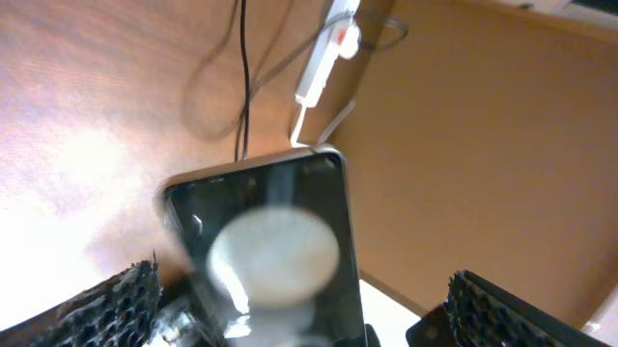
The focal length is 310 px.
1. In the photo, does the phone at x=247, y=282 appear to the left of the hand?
yes
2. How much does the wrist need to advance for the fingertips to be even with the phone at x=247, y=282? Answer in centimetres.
3.0 centimetres
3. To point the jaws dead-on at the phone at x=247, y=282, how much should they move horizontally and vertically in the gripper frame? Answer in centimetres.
left: 2.6 centimetres, down: 2.9 centimetres
